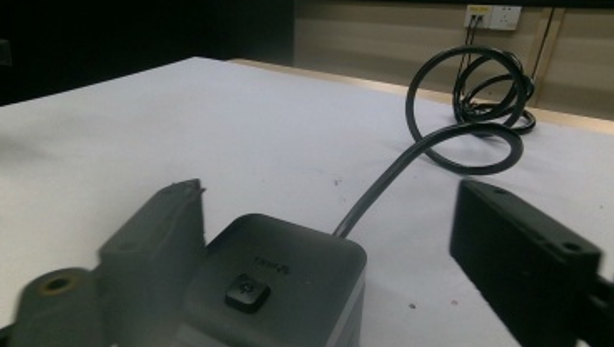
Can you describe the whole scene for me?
Two dark gripper jaws reach in from the lower left and lower right, with a dark rounded box between them on a white surface. A black cable runs from the box and loops into coils toward the back right. Behind it are a beige wall with a power outlet and a large black area on the left.
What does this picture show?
A dark, box-shaped device with a button on top and a thick black cable sits on a white surface between the two jaws of a gripper.
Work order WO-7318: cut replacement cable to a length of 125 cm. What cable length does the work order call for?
The work order calls for a cable length of 125 cm.
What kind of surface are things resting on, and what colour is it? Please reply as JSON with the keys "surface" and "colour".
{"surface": "flat tabletop", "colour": "white"}
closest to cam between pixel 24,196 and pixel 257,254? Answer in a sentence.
Pixel 257,254 is closer to the camera.
